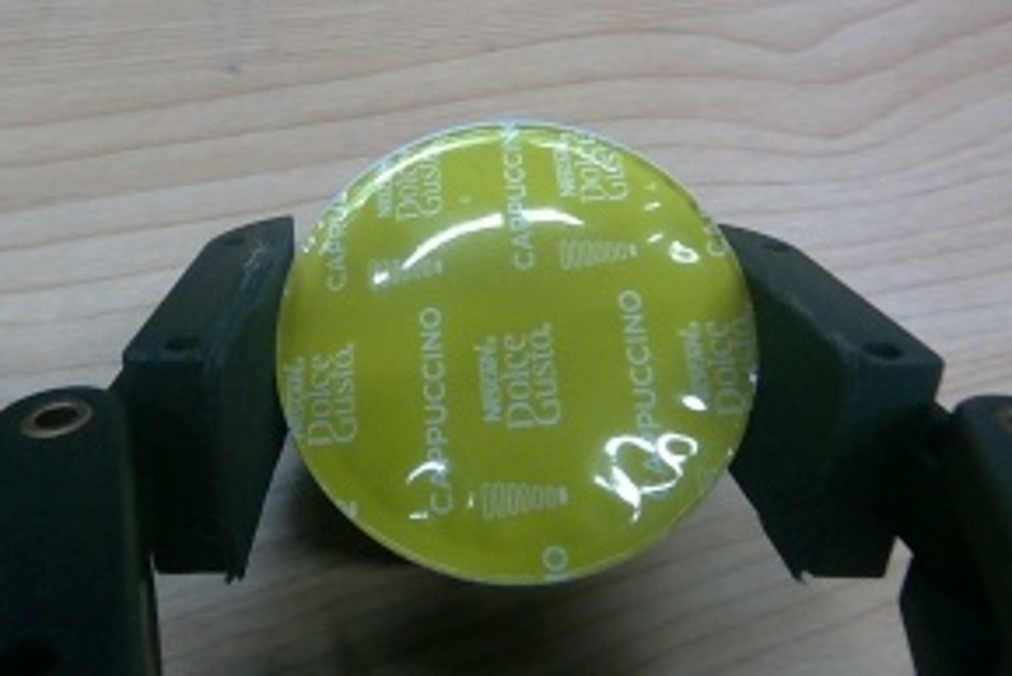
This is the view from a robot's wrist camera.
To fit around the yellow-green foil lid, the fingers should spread 4.8 cm.
